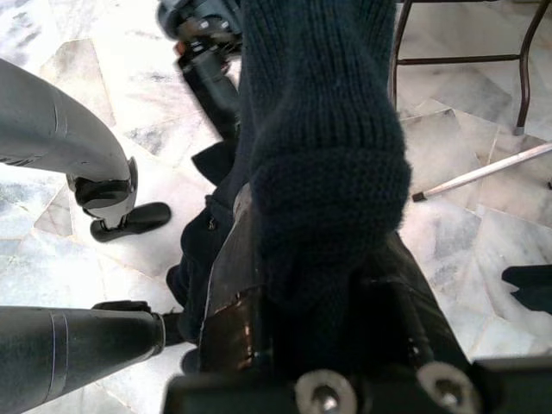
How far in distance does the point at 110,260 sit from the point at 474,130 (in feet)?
3.46

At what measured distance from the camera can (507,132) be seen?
1.03 m

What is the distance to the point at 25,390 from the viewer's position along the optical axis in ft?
0.87

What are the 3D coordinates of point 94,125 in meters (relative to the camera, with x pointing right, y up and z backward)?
(-0.210, 0.085, -0.393)

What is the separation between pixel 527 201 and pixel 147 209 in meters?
1.01

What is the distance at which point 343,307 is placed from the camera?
60 millimetres

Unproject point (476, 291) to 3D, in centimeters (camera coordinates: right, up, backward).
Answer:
(50.0, -22.9, -87.1)

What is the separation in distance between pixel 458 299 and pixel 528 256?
9.29 inches

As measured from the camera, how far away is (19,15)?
985mm

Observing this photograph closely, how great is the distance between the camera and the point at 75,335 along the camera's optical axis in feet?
1.04

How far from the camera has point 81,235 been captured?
2.650ft

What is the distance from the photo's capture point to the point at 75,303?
75.8cm

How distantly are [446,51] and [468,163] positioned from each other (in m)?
0.41

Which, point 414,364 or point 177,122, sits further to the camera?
point 177,122

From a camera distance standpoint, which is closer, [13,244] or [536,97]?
[13,244]

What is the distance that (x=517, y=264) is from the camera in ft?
2.96

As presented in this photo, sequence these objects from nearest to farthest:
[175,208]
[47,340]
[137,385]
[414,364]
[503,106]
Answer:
[414,364], [47,340], [137,385], [175,208], [503,106]

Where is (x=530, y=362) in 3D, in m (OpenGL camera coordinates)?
(0.044, -0.028, -0.060)

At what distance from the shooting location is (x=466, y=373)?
0.209ft

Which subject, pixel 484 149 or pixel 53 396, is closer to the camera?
pixel 53 396

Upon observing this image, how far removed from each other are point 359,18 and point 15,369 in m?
0.33

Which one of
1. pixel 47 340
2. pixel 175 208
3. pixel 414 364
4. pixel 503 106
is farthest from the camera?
pixel 503 106

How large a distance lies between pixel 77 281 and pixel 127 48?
649mm
